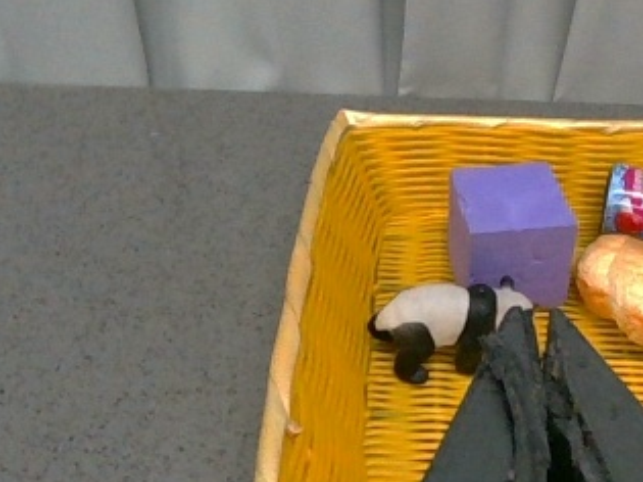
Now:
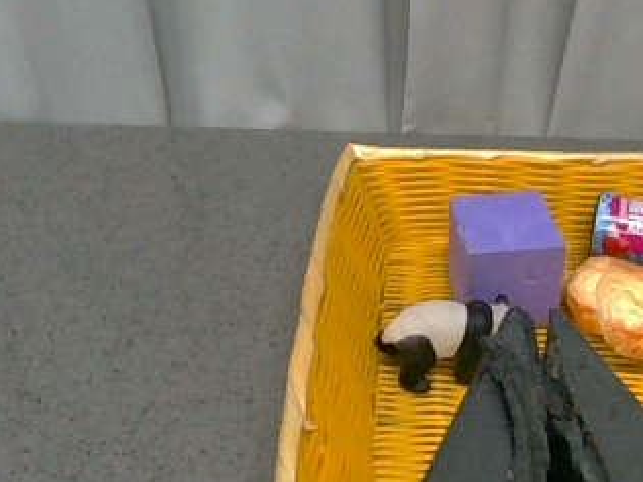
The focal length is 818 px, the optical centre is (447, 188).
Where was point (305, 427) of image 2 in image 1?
[288, 431]
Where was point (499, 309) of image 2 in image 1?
[503, 294]
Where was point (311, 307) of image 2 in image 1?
[297, 293]
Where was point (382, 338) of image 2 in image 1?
[376, 323]
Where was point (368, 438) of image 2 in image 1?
[360, 435]
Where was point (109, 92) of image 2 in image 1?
[84, 52]
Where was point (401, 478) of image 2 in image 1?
[396, 480]
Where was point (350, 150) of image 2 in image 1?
[342, 116]
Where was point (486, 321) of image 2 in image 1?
[490, 308]
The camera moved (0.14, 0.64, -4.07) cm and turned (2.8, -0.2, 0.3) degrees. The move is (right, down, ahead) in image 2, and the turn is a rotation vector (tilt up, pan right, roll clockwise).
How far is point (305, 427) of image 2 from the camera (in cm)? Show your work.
In image 1: (288, 431)
Lens distortion: small
Corrected for the turn = (288, 431) rotated by (-2.8, 0.2, -0.3) degrees = (290, 476)
Disparity in y = 476 − 427 = 49 px
Pixels from centre = 476 − 188 = 288 px
Depth = (focal length × move down − pixels from centre × move ahead) / disparity = (818 × 0.64 − 288 × (-4.07)) / 49 = (523.52 − (-1172.16)) / 49 = 1695.68 / 49 = 34.6 cm
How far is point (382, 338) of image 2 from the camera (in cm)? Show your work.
In image 1: (376, 323)
Lens distortion: small
Corrected for the turn = (376, 323) rotated by (-2.8, 0.2, -0.3) degrees = (379, 365)
Disparity in y = 365 − 338 = 27 px
Pixels from centre = 365 − 188 = 177 px
Depth = (focal length × move down − pixels from centre × move ahead) / disparity = (818 × 0.64 − 177 × (-4.07)) / 27 = (523.52 − (-720.39)) / 27 = 1243.91 / 27 = 46.1 cm
